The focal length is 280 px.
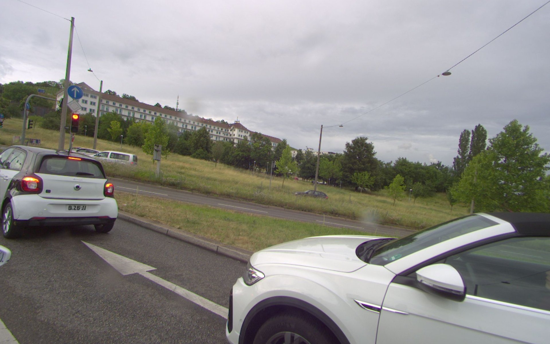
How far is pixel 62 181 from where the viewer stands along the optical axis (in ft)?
16.2

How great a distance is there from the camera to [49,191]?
4753 mm

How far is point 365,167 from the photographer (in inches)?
2919

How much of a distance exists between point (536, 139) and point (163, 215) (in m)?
31.4

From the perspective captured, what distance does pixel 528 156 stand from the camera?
25.1m

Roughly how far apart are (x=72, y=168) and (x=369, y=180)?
6878 cm

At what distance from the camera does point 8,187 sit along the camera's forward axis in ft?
15.8

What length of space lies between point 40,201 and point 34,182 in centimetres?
98

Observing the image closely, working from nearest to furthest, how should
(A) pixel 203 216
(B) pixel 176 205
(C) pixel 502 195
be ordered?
(A) pixel 203 216
(B) pixel 176 205
(C) pixel 502 195

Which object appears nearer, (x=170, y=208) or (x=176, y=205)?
(x=170, y=208)

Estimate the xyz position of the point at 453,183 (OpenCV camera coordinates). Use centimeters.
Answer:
(4534, 87, 7229)

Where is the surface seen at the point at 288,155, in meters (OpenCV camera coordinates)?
(1.99, -3.77, 46.41)

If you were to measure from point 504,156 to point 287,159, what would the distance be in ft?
90.7

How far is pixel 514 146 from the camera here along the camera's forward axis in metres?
26.1

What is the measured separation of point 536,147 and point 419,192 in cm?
4509

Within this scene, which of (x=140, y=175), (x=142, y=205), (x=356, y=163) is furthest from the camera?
(x=356, y=163)

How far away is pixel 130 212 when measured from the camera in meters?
7.89

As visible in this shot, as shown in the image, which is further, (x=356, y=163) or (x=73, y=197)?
(x=356, y=163)

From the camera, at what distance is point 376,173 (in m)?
79.7

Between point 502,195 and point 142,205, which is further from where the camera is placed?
point 502,195

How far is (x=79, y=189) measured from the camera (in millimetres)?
5067

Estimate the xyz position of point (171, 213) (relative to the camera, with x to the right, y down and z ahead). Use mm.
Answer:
(-3274, 1021, 8864)

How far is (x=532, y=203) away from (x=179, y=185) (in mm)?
31350
